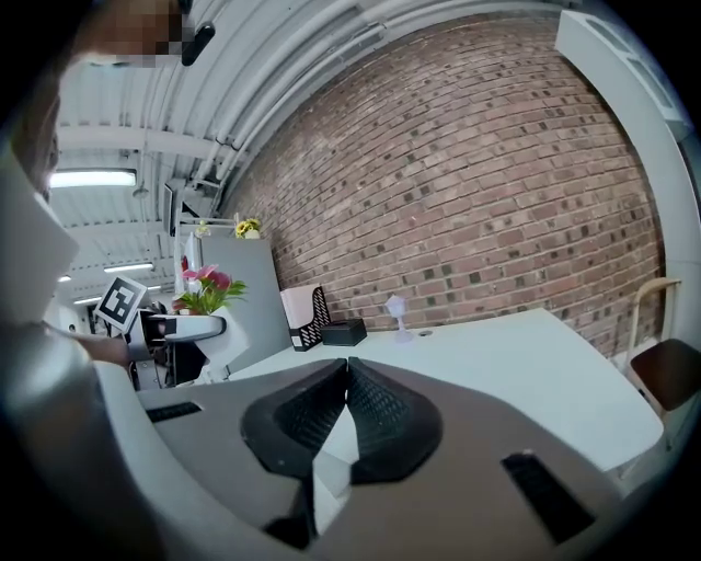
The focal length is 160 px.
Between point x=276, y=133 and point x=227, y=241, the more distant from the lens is point x=276, y=133.
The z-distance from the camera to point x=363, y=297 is 877 millimetres.
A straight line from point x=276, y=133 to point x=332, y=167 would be 966 millimetres long.
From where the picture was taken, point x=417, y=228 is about 685 millimetres away.
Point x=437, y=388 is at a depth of 64 millimetres.
